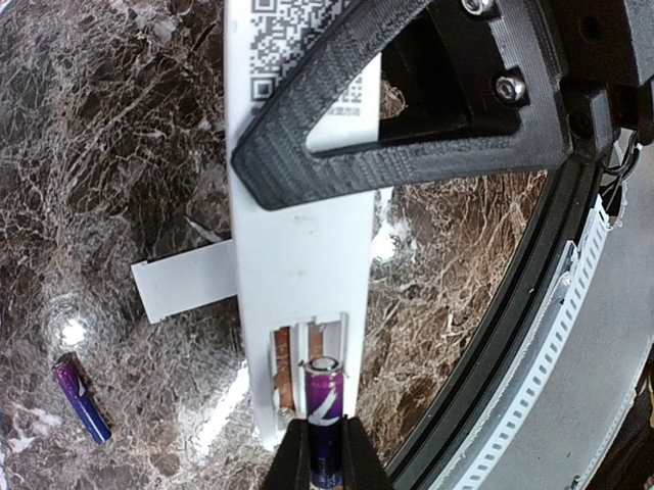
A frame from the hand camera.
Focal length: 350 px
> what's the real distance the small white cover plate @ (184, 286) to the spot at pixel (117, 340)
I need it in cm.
About 4.1 cm
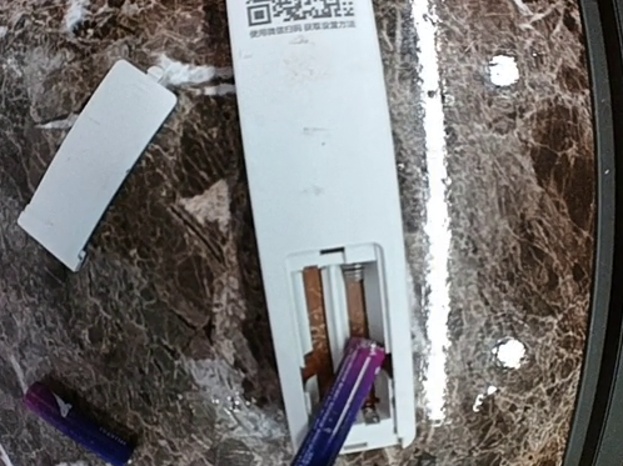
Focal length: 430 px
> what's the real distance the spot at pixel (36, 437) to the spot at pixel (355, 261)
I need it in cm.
About 13.7 cm
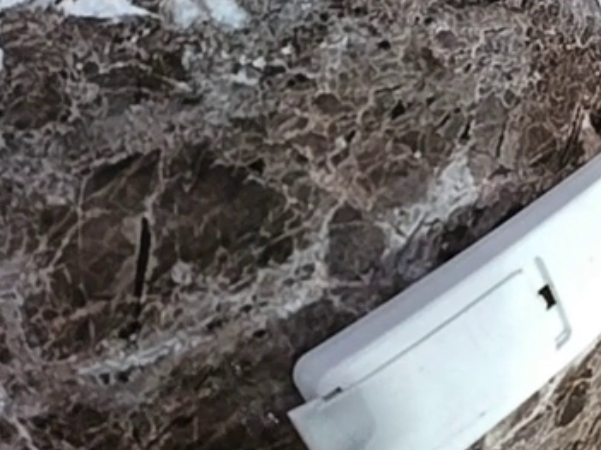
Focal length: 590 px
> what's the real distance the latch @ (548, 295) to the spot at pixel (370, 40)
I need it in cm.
About 7.7 cm
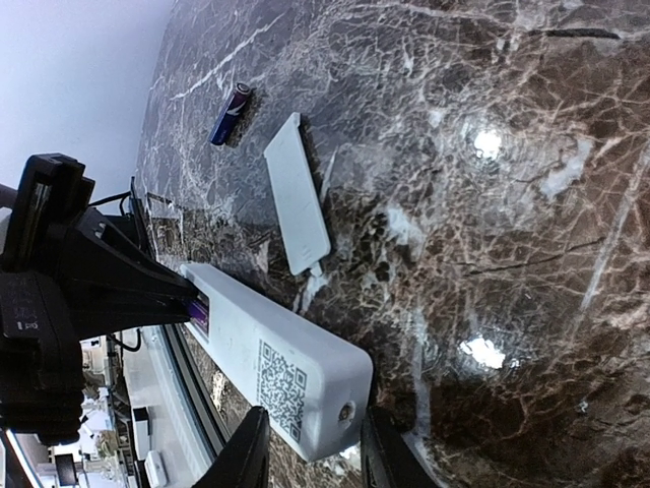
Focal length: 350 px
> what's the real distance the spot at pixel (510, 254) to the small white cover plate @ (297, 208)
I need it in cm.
About 8.0 cm
